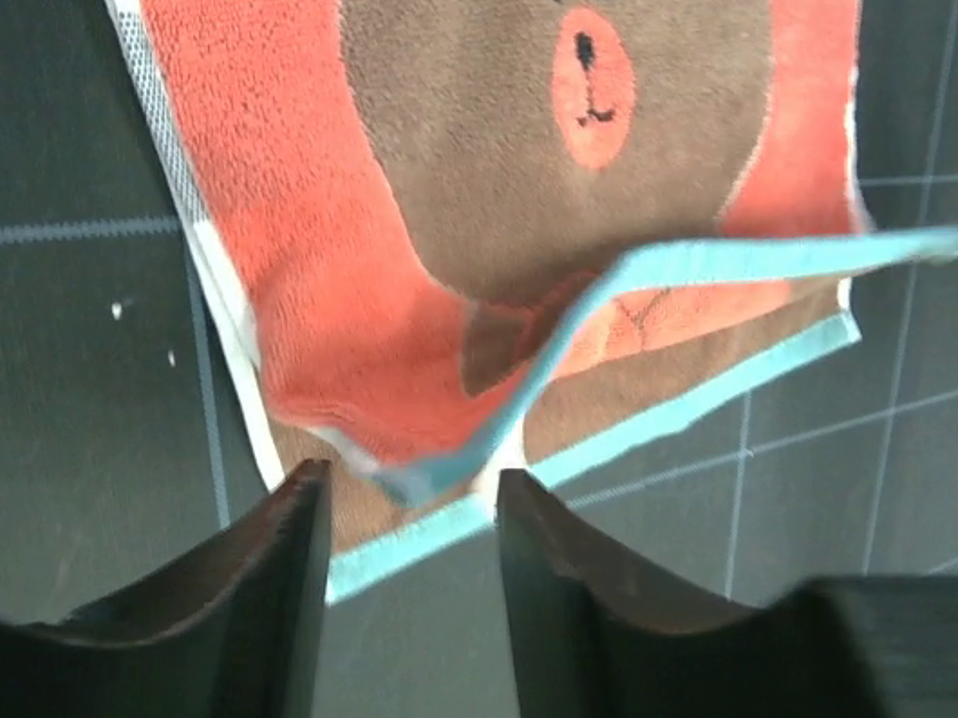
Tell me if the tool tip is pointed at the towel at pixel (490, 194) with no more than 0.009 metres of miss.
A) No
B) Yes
A) No
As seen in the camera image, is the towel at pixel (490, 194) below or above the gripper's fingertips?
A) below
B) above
B) above
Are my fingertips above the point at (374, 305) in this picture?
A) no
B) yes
A) no
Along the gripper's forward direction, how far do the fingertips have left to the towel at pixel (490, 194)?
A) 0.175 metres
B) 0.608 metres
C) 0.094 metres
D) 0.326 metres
C) 0.094 metres
